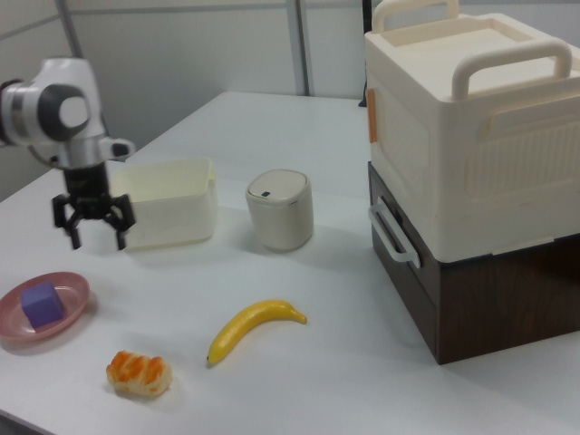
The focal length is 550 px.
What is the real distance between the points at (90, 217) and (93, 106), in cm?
20.5
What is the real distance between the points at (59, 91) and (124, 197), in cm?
22.8
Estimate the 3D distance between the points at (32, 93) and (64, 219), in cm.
29.1
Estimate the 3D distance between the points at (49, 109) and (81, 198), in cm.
21.7
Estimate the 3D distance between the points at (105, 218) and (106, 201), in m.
0.032
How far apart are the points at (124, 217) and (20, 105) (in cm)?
26.2
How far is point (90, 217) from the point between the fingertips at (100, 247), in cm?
6.7
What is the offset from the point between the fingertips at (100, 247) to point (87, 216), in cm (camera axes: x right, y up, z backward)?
-1.2, 6.0, 3.2
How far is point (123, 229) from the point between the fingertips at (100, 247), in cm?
7.2
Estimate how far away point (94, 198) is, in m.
1.000
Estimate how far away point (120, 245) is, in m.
1.024
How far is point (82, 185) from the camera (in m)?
0.967
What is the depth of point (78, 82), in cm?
91.0
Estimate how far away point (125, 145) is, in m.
0.996
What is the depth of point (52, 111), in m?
0.836
